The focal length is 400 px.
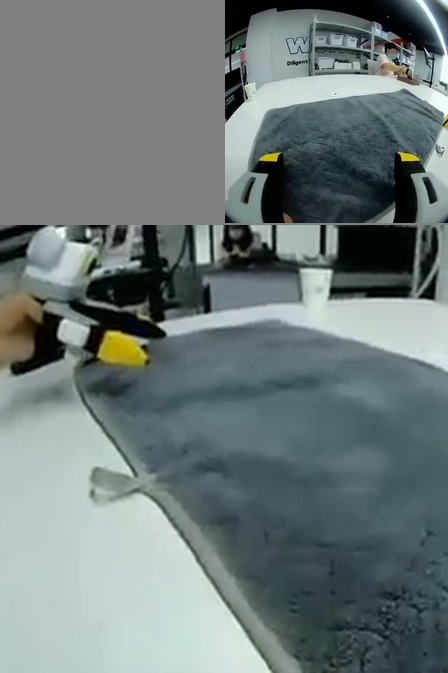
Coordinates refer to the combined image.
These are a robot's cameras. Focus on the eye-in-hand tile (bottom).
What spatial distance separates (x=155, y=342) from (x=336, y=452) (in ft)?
1.339

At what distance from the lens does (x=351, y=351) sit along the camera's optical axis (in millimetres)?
469

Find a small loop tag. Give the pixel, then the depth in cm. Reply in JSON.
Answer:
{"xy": [113, 483], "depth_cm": 25.2}

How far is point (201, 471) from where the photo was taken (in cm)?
24.8

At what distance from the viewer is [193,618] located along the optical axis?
0.151 meters

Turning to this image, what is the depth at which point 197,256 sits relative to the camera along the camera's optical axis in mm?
6365

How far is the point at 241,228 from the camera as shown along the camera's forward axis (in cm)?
293.6

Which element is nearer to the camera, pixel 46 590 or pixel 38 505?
pixel 46 590

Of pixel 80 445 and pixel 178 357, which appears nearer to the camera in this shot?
pixel 80 445

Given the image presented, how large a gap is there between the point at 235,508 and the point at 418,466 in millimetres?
116

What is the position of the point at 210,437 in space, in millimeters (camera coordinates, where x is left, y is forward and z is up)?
(10, 287, 8)

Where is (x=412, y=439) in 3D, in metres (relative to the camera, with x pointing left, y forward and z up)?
(-0.129, 0.257, 0.009)

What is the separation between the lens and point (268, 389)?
0.362 meters

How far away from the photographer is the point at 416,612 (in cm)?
13.4

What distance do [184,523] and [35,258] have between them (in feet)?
1.123

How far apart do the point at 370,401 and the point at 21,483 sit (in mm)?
282

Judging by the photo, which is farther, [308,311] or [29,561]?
[308,311]

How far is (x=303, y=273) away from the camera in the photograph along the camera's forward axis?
0.827 meters
